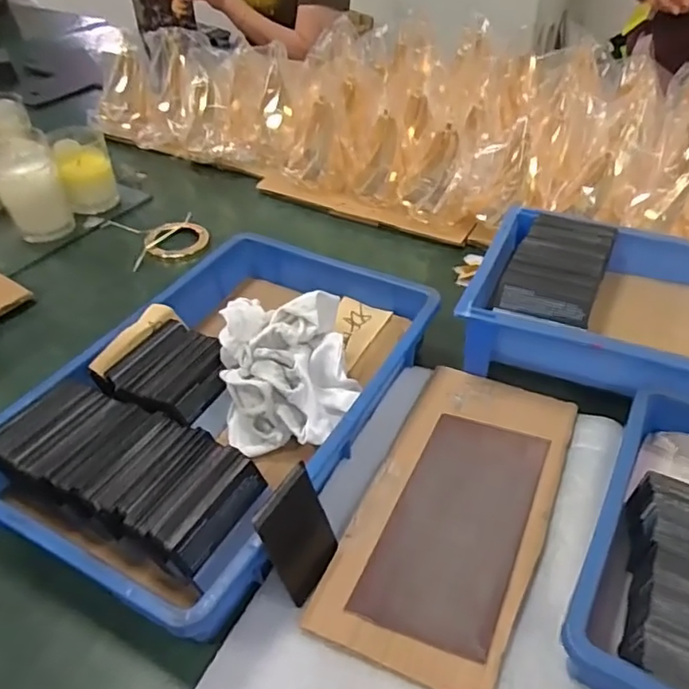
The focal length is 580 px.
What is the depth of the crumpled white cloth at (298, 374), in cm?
49.3
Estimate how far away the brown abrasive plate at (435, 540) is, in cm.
44.9
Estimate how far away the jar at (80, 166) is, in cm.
74.1
